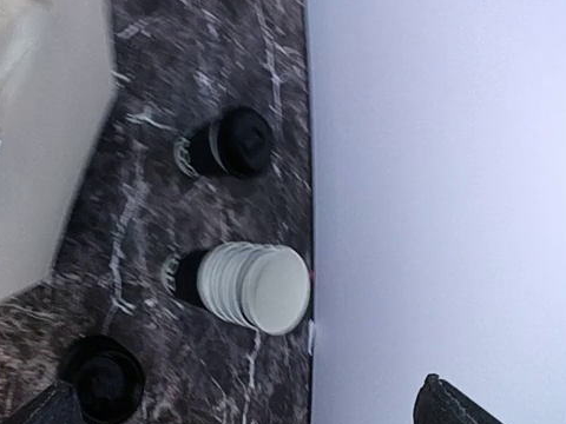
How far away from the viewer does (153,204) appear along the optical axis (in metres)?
0.49

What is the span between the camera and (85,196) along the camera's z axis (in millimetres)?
424

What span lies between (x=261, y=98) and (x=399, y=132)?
0.24 metres

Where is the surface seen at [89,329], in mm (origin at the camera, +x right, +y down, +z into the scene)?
(-223, 138, 418)

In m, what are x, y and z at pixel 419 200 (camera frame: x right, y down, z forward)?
(0.220, -0.017, 0.627)

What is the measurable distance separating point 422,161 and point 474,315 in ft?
0.83

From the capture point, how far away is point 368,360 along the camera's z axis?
2.206 feet

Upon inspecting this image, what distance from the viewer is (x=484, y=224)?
0.56m

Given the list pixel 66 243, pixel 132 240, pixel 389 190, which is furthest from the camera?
pixel 389 190

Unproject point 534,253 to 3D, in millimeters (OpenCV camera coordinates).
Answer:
(361, 60, 501)

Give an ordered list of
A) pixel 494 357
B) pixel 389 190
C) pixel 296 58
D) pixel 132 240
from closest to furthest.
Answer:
pixel 132 240, pixel 494 357, pixel 389 190, pixel 296 58

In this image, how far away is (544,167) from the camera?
495mm

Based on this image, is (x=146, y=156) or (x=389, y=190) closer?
(x=146, y=156)

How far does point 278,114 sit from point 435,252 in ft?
1.14

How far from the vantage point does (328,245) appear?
739mm

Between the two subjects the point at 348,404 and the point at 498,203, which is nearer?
the point at 498,203

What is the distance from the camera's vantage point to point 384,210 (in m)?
0.67

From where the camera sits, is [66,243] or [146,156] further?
[146,156]

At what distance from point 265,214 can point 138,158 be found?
23.7 centimetres

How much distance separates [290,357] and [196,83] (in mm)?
478

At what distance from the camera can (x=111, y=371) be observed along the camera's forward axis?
376 mm

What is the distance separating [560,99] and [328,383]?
0.63 metres

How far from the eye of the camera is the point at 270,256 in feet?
1.30
